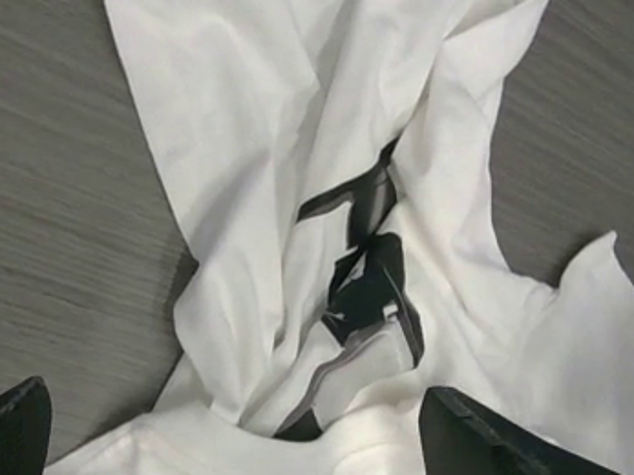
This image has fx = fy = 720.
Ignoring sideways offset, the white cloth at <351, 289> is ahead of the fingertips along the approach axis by 6.4 in.
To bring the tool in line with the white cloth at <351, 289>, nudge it right.
